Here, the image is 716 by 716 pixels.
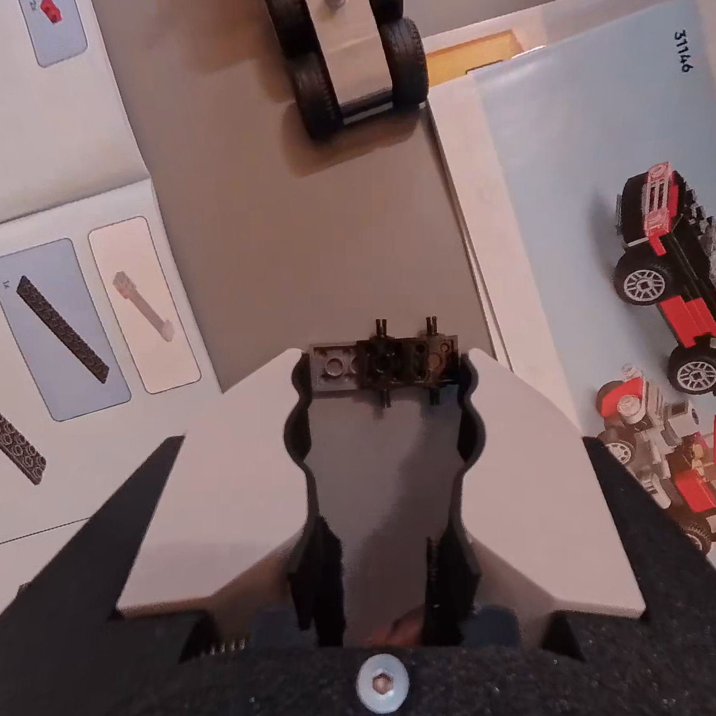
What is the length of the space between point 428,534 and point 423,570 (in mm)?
13

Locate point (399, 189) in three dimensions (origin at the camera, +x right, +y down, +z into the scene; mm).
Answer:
(14, -54, 145)

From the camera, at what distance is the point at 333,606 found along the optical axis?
149mm

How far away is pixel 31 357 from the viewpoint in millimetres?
156

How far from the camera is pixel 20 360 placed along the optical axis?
0.156 meters

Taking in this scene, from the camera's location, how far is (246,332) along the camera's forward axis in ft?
0.494

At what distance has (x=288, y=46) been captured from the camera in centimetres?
13.4

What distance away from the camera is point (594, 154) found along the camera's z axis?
13.7cm

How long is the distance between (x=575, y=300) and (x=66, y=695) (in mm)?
149

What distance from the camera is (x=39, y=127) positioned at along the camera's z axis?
0.154 metres

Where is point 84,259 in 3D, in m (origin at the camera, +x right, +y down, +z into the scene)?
(-0.089, -0.032, 0.154)

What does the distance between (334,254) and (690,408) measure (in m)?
0.129

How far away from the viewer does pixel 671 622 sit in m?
0.055

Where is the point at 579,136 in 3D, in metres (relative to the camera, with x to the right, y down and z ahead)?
(0.071, -0.070, 0.137)

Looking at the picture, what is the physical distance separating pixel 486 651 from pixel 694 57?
17.7 cm

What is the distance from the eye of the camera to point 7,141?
155 mm

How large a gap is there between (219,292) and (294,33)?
0.078m
